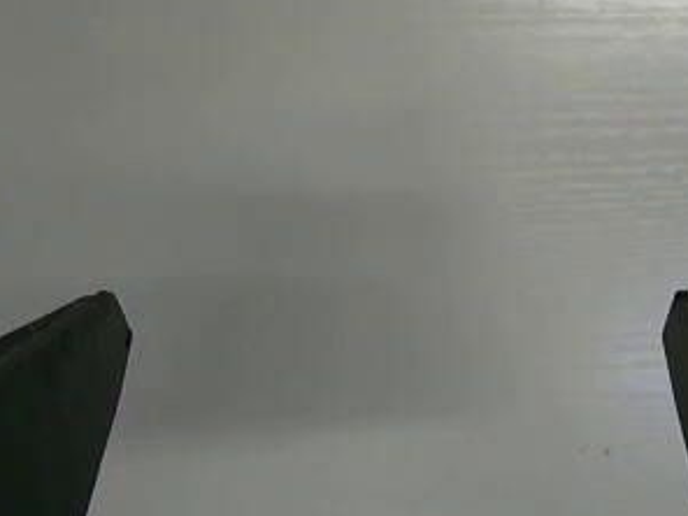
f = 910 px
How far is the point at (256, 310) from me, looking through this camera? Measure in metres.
~0.26m
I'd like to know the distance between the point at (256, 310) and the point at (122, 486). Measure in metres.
~0.07m
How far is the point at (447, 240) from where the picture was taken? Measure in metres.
~0.25m
